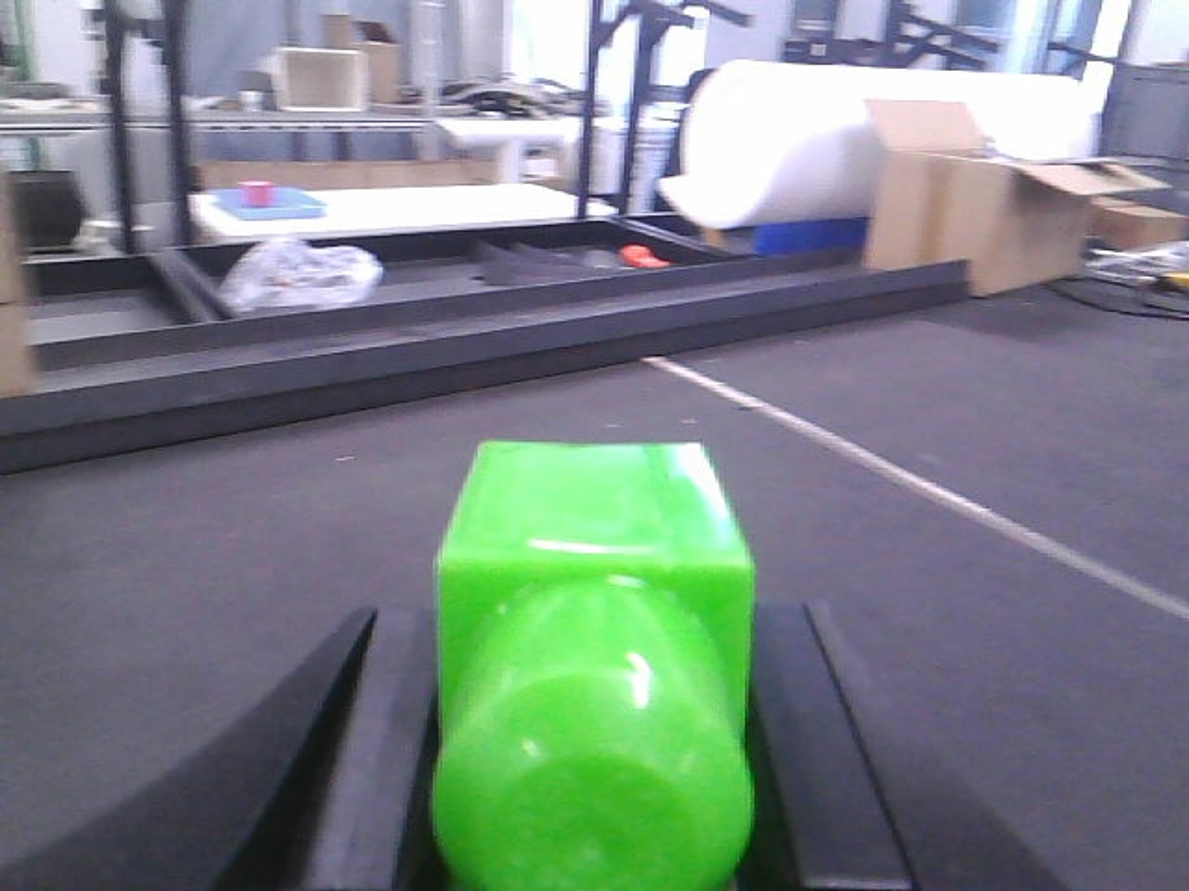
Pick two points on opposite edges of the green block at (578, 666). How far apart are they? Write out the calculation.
Real size ≈ 3.4 cm
Edges: (439, 666), (751, 666)
Size in pixels = 751 − 439 = 312 px
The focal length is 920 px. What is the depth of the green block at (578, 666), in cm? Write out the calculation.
Distance from the camera = focal length × real size / size in pixels = 920 × 3.4 / 312 = 10.0 cm
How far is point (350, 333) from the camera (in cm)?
127.6
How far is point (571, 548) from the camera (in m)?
0.104
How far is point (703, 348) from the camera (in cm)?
135.4
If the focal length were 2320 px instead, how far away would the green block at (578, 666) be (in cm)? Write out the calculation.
Distance from the camera = focal length × real size / size in pixels = 2320 × 3.4 / 312 = 25.3 cm
